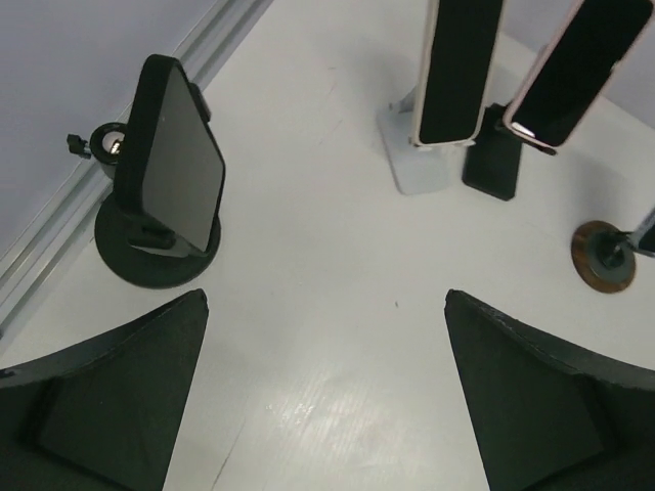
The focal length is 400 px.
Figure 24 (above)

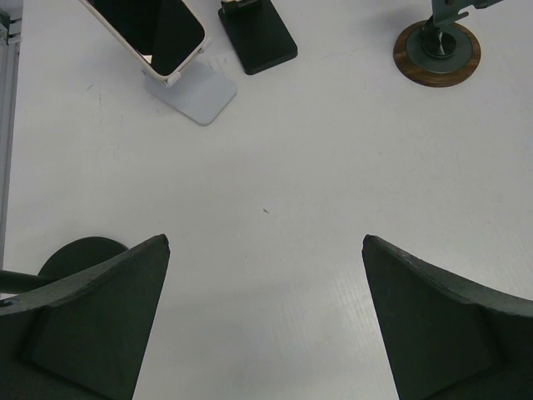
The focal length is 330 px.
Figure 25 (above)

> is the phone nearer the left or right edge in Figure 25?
left
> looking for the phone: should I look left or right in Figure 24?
right
